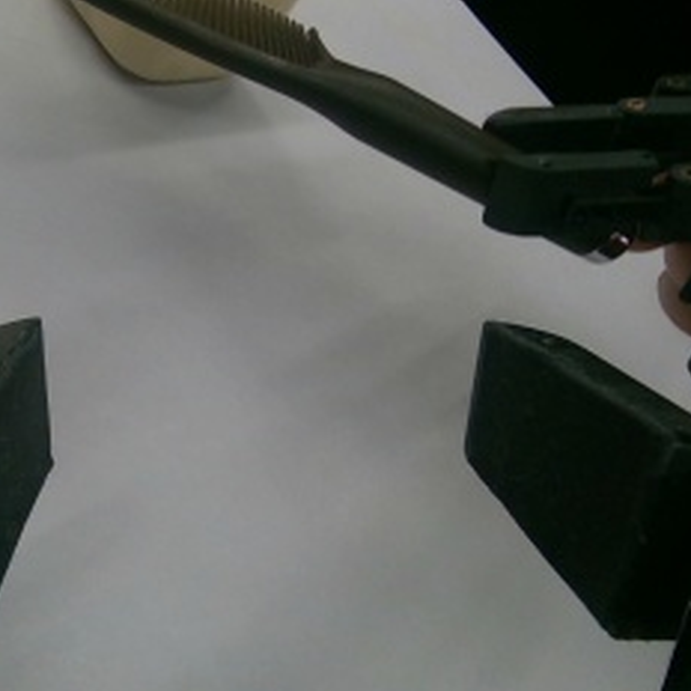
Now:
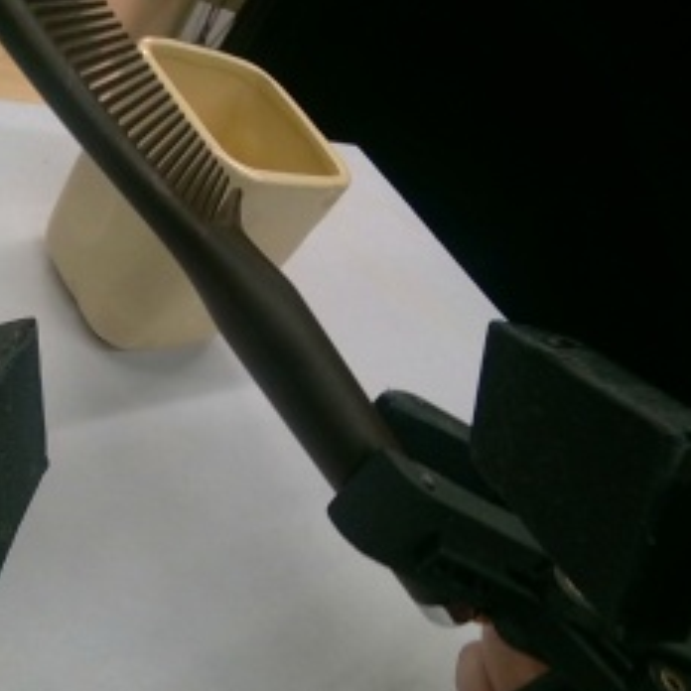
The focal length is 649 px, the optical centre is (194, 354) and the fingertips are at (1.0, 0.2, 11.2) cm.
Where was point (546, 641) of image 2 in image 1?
[687, 225]
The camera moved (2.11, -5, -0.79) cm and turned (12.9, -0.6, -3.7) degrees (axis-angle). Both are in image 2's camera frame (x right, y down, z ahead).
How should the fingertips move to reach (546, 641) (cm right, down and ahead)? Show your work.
Match in image 1: (687, 225)
Lens distortion: small
Without the rotation = (687, 225) rotated by (-12.9, 0.6, 3.7) degrees = (694, 404)
Parallax in y = 404 - 641 = -237 px
Pixels from centre = 404 - 354 = 50 px
Depth = (focal length × move down - pixels from centre × move ahead) / parallax = (649 × (-5) - 50 × (-0.79)) / (-237) = (-3245 - (-39.5)) / (-237) = -3205.5 / (-237) = 13.5 cm
Right of the camera = (x - centre x) × depth / focal length = (546 - 194) × 13.5 / 649 = 7.3 cm
Down from the camera = (y - centre y) × depth / focal length = (641 - 354) × 13.5 / 649 = 6.0 cm
From the fingertips = (right, down, depth) - fingertips = (7.3, 6.0, 13.5) - (1.0, 0.2, 11.2) = (6.3, 5.8, 2.3) cm
Between the fingers? no
